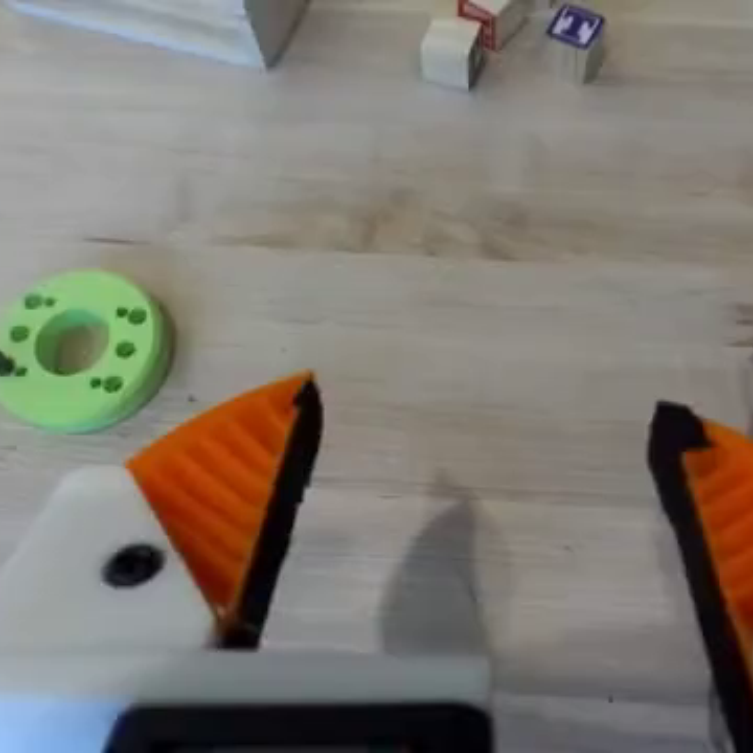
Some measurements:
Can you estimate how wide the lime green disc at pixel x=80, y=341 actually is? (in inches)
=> 3.4 in
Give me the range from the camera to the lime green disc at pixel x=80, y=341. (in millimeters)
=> 411 mm
